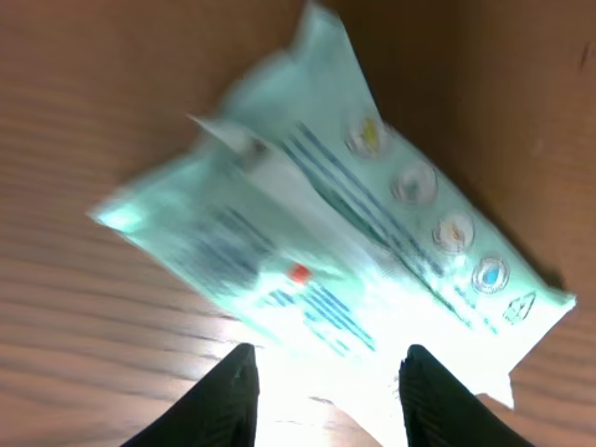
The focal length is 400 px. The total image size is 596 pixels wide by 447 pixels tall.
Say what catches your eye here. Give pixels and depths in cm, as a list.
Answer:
- packet [335,242]: 11.0 cm

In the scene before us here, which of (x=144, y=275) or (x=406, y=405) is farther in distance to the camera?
(x=144, y=275)

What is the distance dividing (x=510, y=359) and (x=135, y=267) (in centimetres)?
12.3

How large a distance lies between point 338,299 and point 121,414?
89 millimetres

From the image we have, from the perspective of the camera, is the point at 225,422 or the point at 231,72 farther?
the point at 231,72

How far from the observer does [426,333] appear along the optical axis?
11.9cm

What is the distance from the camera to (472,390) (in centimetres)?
12.6

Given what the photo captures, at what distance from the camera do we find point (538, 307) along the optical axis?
11.9 centimetres

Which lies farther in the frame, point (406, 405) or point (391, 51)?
point (391, 51)

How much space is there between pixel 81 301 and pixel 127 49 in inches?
3.14

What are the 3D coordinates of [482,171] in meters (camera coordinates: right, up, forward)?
(0.062, 0.017, 0.131)

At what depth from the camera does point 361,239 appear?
110 mm

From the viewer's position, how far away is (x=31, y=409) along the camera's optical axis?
14.1cm

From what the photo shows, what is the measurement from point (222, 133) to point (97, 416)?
0.108 metres

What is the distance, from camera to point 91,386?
0.461 ft

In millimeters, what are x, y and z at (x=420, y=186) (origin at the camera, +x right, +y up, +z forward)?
(35, 10, 112)

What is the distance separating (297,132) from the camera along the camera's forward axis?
10.7cm

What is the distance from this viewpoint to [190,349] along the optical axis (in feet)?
0.457
